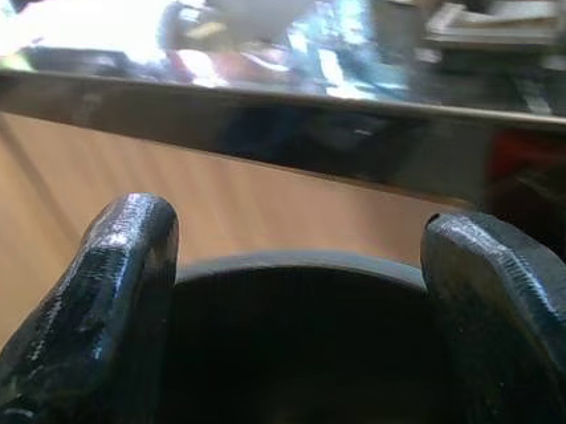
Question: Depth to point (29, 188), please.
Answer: 99.8 centimetres

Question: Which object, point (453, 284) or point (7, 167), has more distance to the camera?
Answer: point (7, 167)

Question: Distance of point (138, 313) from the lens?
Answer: 6.8 centimetres

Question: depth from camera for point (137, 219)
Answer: 8.2 centimetres

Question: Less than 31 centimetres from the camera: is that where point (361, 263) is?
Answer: yes

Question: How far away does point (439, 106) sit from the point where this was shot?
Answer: 42.4 centimetres

